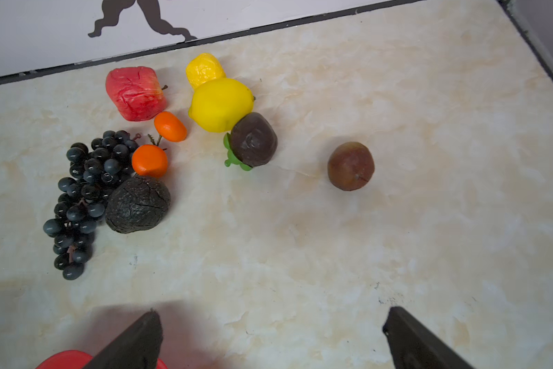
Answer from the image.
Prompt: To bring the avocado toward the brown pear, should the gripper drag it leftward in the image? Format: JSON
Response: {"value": "no"}

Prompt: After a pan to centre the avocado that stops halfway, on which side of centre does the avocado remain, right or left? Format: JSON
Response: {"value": "left"}

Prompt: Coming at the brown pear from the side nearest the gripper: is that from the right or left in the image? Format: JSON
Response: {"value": "left"}

